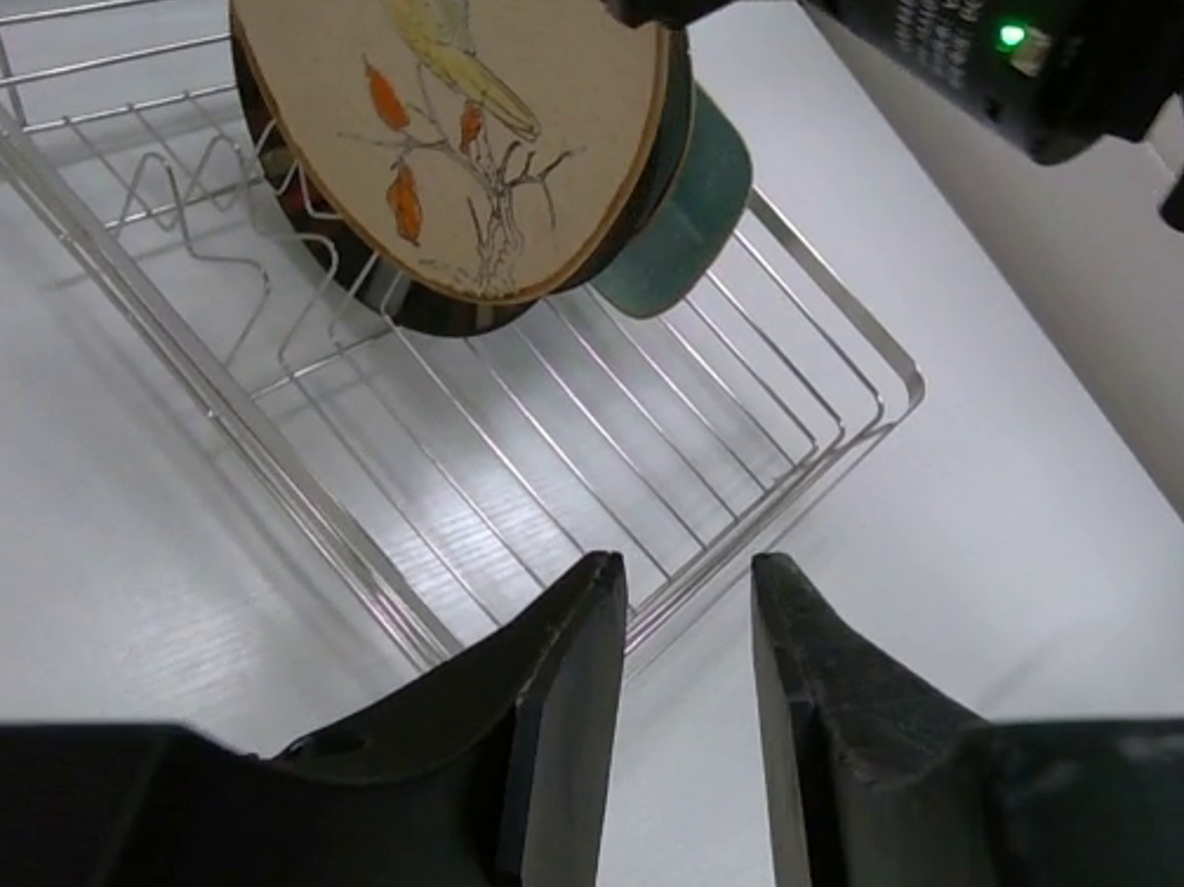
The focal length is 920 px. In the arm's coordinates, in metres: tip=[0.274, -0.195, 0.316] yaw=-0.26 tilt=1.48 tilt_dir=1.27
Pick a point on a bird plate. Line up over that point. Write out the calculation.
Bird plate: pixel (441, 90)
Where the gripper would land: (375, 872)
Gap right in the image: about -0.053 m, after correcting for the viewing angle (in raw pixels, the point is right of the landing spot)
Gap up in the image: about 0.232 m
Image right, in the arm's axes = (cos(yaw), sin(yaw)) = (cos(-0.26), sin(-0.26)) = (0.966, -0.257)
Image up, in the arm's axes = (-sin(yaw), cos(yaw)) = (0.257, 0.966)
Move = gap right * image right + gap up * image up = -0.053 * (0.966, -0.257) + 0.232 * (0.257, 0.966) = (0.008, 0.238) m
Target = tip + move = (0.274, -0.195) + (0.008, 0.238) = (0.282, 0.043) m
Distance to move = sqrt(0.008^2 + 0.238^2) = 0.238 m
Lined up already (within 0.02 m)? 0.238 >= 0.02, so no
